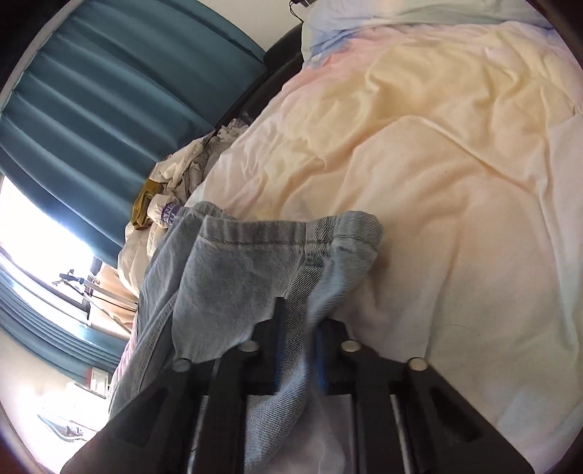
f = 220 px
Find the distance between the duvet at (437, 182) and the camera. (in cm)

11.3 cm

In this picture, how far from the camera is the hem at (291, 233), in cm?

14.2 cm

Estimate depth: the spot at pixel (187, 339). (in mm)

187 mm

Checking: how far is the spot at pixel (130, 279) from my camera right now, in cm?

82.8 cm

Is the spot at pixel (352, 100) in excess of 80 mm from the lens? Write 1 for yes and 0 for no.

1

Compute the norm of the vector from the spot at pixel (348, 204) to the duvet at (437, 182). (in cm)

6.8 cm

